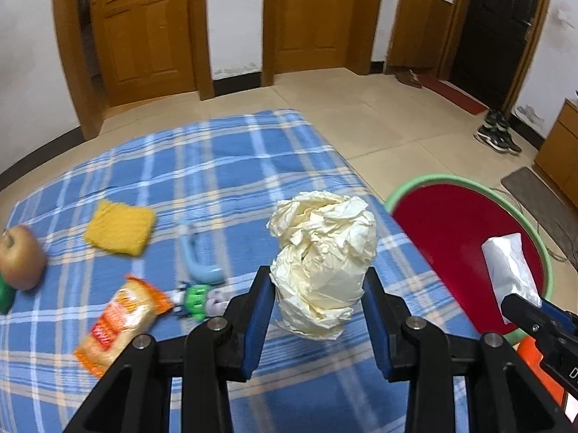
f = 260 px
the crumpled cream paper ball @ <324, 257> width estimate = 4.3 centimetres
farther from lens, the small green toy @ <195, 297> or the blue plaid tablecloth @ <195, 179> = the blue plaid tablecloth
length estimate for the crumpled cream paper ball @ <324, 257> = 6.8 centimetres
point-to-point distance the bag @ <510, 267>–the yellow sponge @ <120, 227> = 34.3 centimetres
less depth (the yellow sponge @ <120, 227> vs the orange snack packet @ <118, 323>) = the orange snack packet
